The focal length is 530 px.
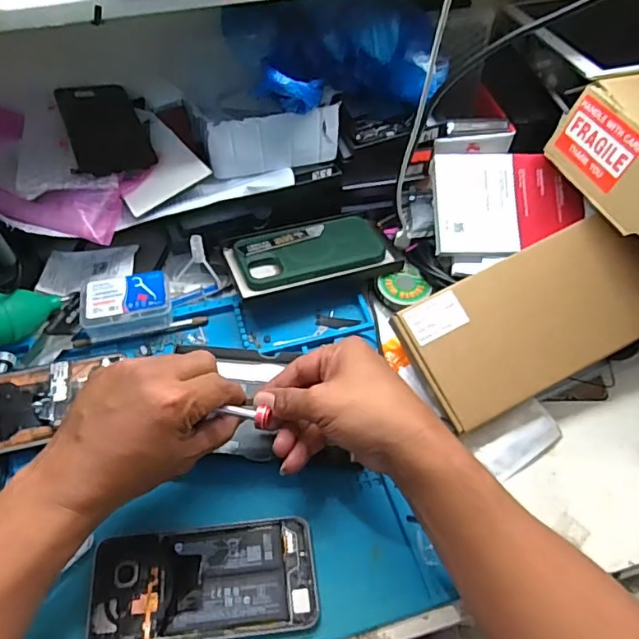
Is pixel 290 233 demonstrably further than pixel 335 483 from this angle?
Yes

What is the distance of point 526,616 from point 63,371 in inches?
15.71

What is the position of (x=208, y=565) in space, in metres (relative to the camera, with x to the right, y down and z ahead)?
(-0.083, 0.183, 0.393)

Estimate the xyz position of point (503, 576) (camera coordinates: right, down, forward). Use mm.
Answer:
(105, 148, 312)

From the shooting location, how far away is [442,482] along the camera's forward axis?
330mm

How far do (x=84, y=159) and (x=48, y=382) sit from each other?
21.4 centimetres

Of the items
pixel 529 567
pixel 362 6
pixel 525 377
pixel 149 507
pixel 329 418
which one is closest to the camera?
pixel 529 567

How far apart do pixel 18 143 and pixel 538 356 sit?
0.532m

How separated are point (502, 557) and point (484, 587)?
0.023 meters

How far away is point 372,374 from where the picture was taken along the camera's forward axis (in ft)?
1.206

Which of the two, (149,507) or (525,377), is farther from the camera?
(525,377)

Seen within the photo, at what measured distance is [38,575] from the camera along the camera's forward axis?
299mm

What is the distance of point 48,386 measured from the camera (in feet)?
1.487

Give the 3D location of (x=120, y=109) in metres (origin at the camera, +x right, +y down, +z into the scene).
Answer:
(-0.213, -0.224, 0.560)

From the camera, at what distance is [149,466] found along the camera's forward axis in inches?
12.80

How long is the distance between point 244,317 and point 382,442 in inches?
9.25

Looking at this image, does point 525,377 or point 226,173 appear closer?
point 525,377

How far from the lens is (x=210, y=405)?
0.353 m

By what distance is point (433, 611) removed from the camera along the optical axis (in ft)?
1.287

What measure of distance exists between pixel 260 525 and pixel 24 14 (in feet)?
1.348

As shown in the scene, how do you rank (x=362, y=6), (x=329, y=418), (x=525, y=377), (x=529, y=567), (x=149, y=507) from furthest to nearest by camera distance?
1. (x=362, y=6)
2. (x=525, y=377)
3. (x=149, y=507)
4. (x=329, y=418)
5. (x=529, y=567)

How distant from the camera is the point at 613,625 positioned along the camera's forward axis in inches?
11.53

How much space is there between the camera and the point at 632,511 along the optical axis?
1.450 ft
